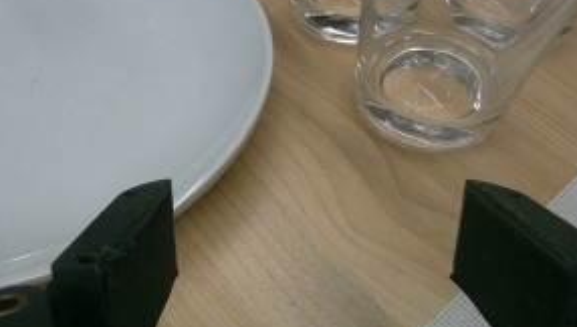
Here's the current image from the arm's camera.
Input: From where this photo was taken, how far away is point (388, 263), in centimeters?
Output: 15.3
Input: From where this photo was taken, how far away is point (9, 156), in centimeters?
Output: 17.6
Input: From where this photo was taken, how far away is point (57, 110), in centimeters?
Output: 19.0
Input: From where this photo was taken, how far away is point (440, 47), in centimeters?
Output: 14.0
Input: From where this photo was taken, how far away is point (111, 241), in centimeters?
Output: 6.9
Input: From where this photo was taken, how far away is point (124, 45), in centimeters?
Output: 21.3
